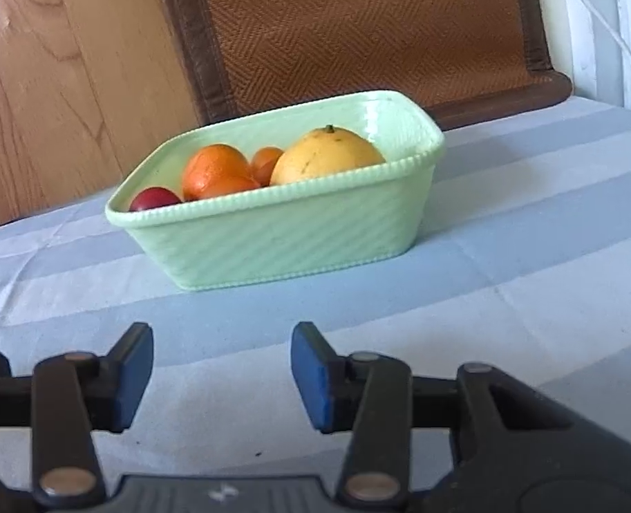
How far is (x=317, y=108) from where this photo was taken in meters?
0.363

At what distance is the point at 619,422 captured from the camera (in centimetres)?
13.5

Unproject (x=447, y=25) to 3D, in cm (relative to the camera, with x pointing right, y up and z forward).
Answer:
(13.9, 22.3, 46.6)

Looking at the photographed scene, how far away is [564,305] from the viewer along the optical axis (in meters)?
0.191

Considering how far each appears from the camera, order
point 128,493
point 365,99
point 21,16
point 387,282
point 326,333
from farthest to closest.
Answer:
point 21,16, point 365,99, point 387,282, point 326,333, point 128,493

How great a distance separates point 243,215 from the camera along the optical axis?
0.222m

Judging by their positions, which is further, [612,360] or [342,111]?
[342,111]

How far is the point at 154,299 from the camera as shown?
260 mm

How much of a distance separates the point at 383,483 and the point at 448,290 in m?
0.166

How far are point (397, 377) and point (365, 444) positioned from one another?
0.025 metres

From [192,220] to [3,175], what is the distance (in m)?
0.350

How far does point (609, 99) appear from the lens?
51.4 cm

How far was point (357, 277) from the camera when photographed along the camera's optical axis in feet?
0.796

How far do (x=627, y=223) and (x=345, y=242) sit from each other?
0.485 ft

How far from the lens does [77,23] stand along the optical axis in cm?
40.3

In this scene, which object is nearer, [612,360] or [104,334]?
[612,360]

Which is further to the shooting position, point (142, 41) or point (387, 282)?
point (142, 41)

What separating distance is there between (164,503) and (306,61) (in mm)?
452

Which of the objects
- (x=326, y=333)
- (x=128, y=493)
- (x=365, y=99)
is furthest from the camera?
(x=365, y=99)

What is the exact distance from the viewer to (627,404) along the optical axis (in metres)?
0.140

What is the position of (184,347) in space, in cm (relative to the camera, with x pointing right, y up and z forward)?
(-5.6, -4.0, 21.9)

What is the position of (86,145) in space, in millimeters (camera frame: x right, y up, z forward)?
(-221, 108, 460)

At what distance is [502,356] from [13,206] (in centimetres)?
48.3
